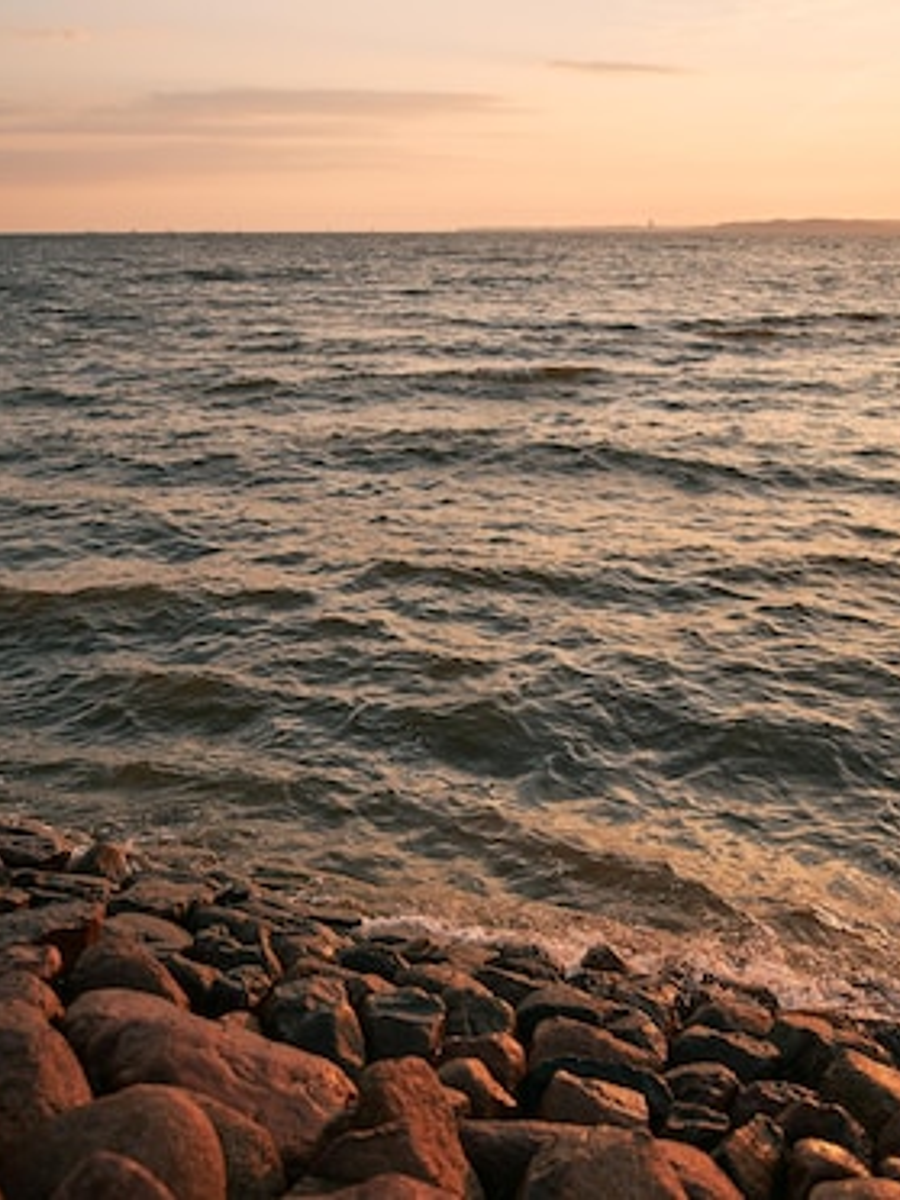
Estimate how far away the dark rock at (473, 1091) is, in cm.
431.4
